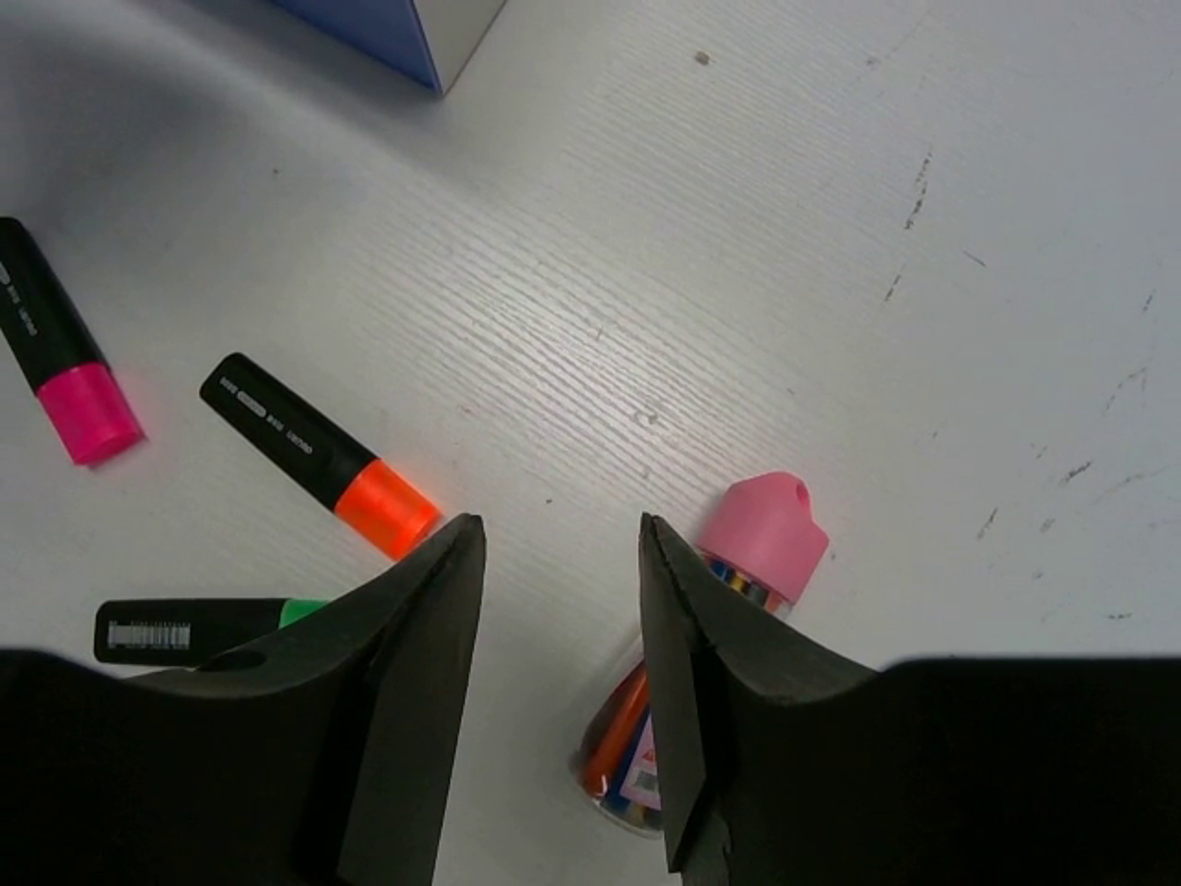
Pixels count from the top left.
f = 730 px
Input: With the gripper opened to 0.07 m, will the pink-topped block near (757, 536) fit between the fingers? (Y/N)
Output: Y
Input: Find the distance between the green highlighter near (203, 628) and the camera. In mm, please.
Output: Around 270 mm
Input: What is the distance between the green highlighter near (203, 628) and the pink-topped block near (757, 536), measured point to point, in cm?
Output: Around 20.8 cm
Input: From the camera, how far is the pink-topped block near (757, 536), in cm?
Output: Around 25.2 cm
